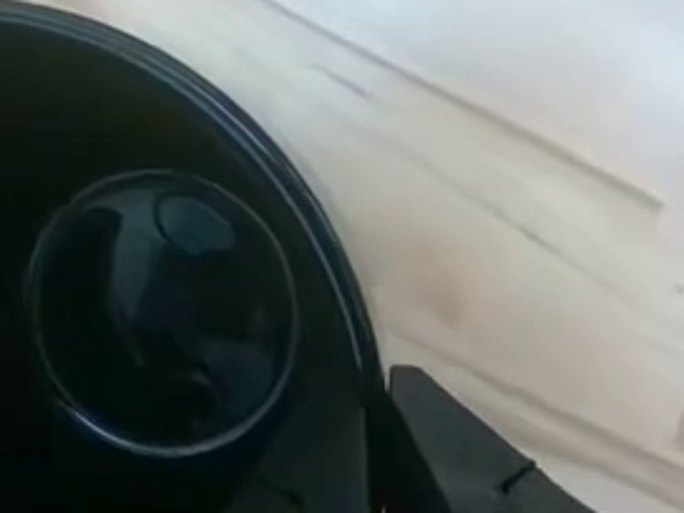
Can you tell if the spot at (26, 137) is closer to the camera than the spot at (360, 61)? Write 1 for yes and 0 for no.
1

So how far away from us is the spot at (6, 235) in this picture in centimeters?
17.3 centimeters.

What is the distance between the camera and the spot at (609, 184) in centimeters?
21.6 centimeters.

